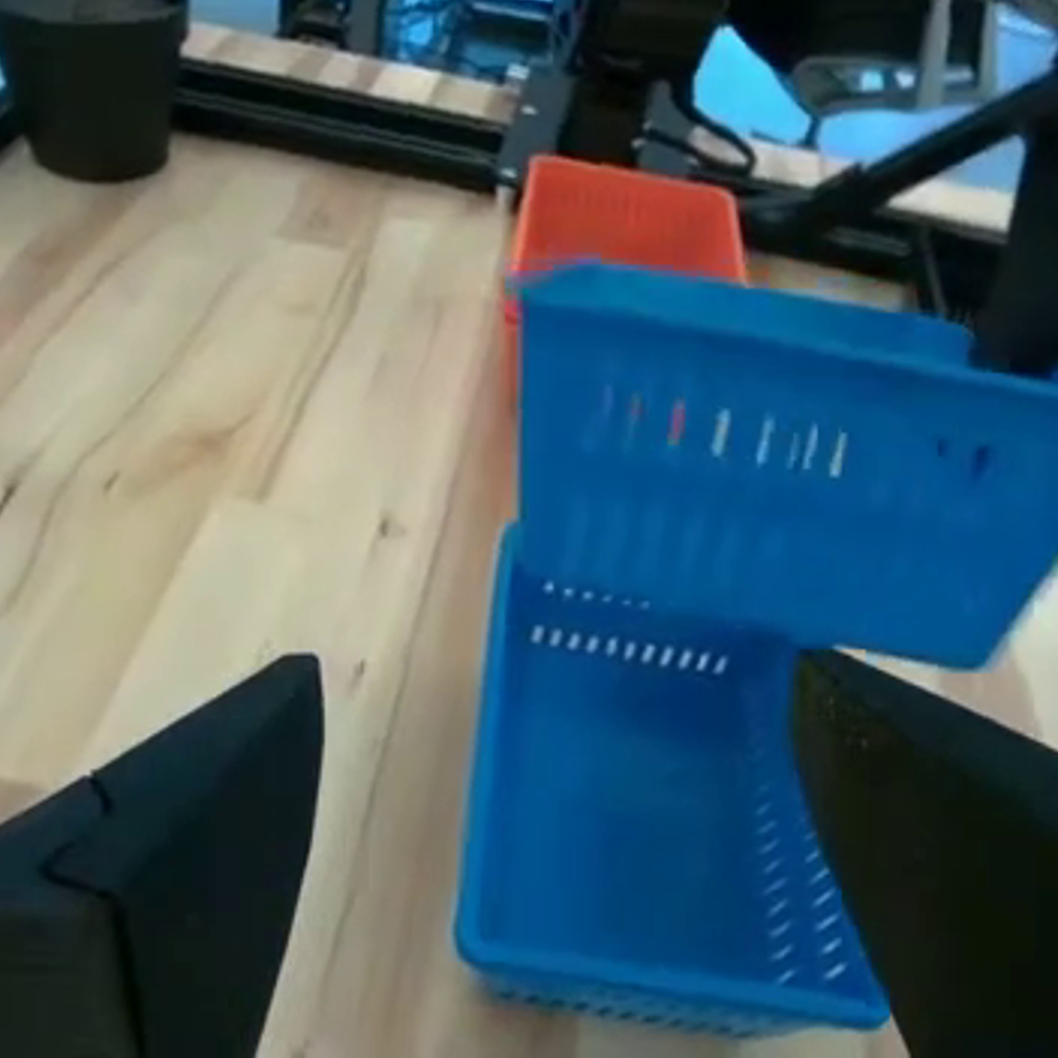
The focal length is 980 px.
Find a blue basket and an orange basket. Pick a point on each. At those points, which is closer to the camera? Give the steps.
Blue basket: at (822, 485), depth ≈ 16.8 cm
Orange basket: at (608, 214), depth ≈ 54.7 cm
Comparison: 16.8 < 54.7
Closer to the camera: blue basket
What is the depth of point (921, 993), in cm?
8.2
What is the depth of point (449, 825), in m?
0.329
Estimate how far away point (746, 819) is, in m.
0.343
